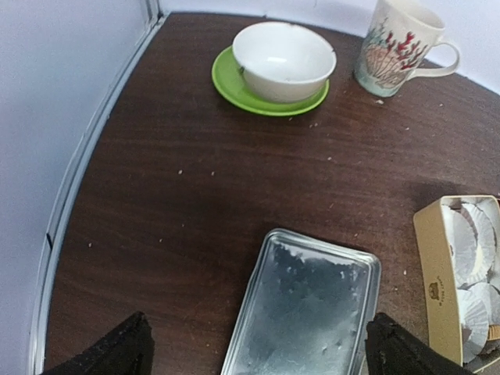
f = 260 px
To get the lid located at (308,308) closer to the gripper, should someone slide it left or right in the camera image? left
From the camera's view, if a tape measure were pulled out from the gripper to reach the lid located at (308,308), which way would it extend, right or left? right
